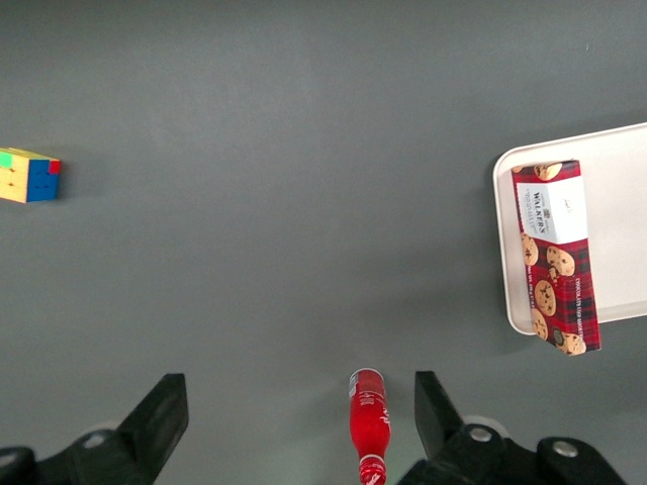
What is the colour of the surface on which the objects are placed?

Grey

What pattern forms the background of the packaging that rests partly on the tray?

A tartan (plaid) pattern

Does the box at (x=552, y=256) lie on the left-hand or right-hand side of the gripper?

right

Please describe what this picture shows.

The picture shows a grey surface holding a colourful puzzle cube, a red bottle and a white tray with a cookie box resting partly on it, with black gripper parts visible along the lower edge.

